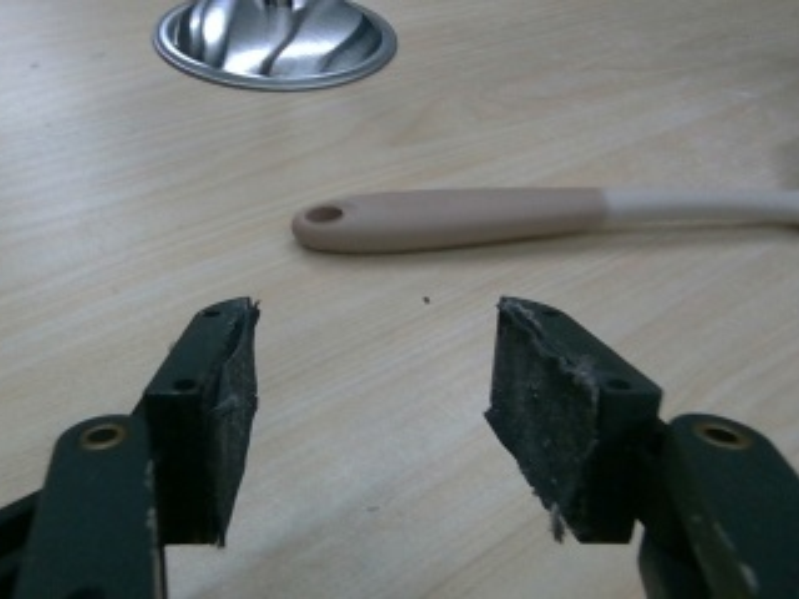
estimated width of the tan handle: 2 cm
length of the tan handle: 12 cm
